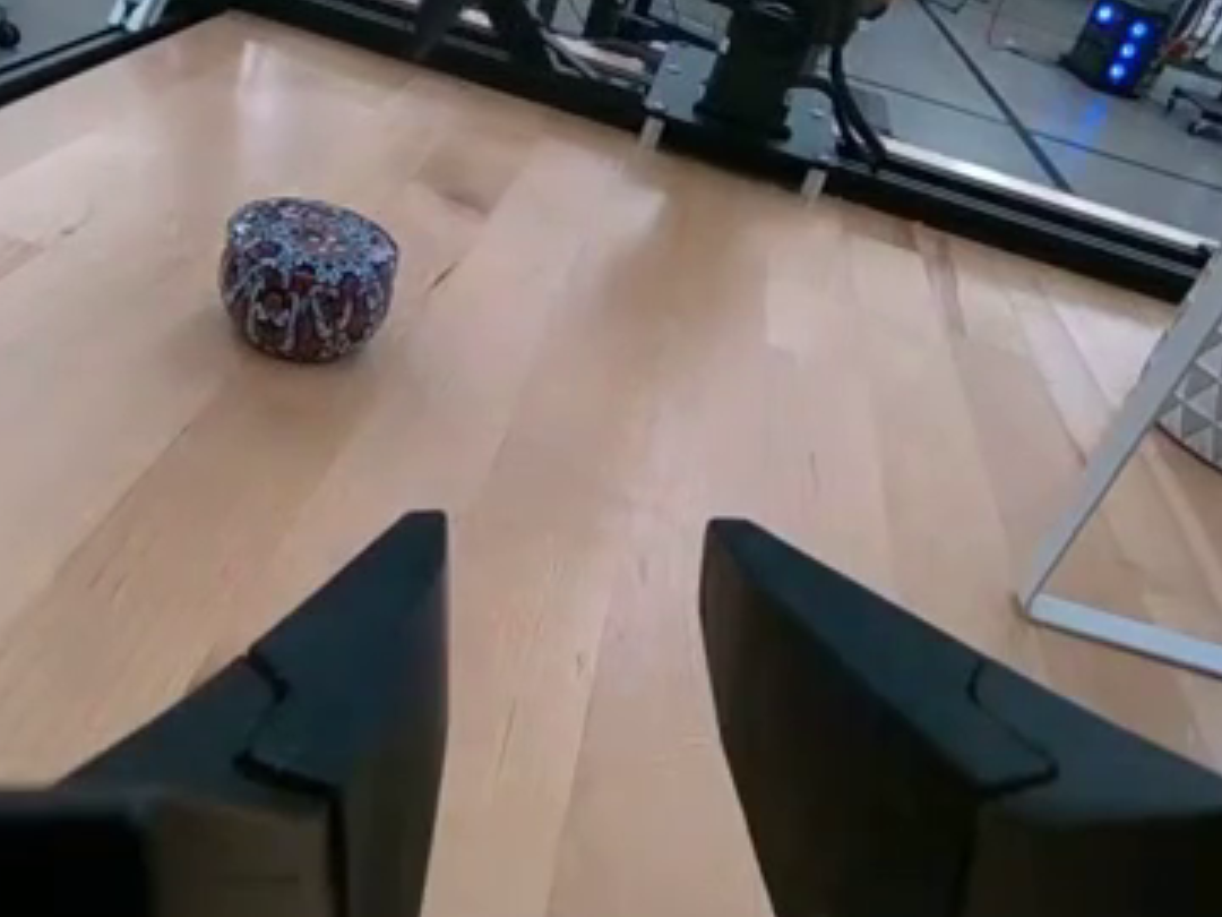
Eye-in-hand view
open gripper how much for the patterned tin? 5.8cm
